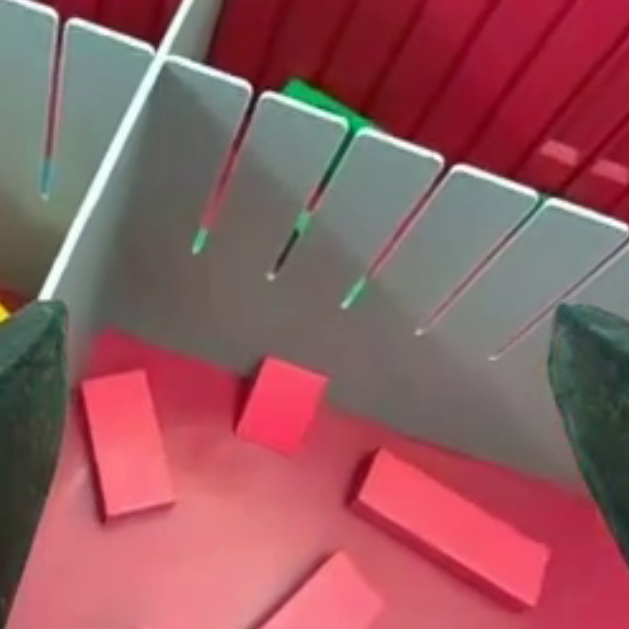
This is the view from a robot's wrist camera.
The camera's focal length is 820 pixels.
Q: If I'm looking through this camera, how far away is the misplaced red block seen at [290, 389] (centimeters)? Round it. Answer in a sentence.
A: The depth is 38 cm.
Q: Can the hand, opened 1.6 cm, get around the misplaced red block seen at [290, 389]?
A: No.
